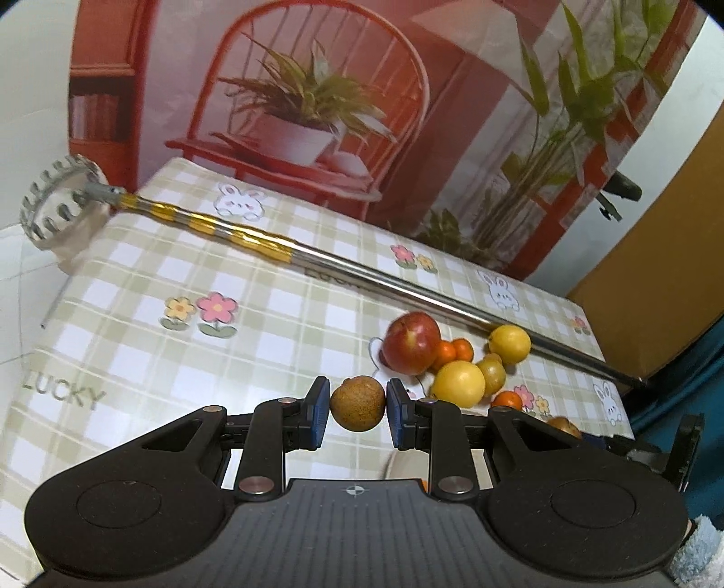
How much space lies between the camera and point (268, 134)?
0.56 meters

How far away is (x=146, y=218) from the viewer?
357 millimetres

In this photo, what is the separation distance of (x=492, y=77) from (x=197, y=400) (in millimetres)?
671

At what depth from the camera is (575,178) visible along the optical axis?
25.15 inches

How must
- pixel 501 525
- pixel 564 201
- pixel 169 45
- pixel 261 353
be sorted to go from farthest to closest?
pixel 564 201
pixel 169 45
pixel 261 353
pixel 501 525

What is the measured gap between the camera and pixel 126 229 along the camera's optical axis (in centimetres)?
33.4

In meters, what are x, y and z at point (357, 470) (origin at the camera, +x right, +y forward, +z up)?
(0.001, 0.279, -0.148)

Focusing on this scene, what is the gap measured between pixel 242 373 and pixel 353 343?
12.7cm

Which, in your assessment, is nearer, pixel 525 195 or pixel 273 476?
pixel 273 476

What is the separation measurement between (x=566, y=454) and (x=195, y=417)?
0.10 metres

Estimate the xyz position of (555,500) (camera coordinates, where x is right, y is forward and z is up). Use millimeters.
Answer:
(38, 48, -37)

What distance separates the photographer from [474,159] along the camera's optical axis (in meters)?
0.62

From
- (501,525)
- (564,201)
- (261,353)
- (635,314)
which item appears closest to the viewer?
(501,525)

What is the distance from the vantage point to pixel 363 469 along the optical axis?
0.28 metres

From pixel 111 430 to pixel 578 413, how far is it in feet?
2.01

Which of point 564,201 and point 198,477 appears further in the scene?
point 564,201

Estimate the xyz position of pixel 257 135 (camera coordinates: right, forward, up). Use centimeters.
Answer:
(-18.6, 56.4, 32.1)

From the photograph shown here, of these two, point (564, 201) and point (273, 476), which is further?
point (564, 201)

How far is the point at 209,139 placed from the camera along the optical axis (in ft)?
1.83

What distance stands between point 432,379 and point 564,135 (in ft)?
1.98

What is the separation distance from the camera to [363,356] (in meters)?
0.36

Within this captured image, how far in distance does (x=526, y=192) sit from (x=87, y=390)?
83.9 cm

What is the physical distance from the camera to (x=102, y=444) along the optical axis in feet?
0.65
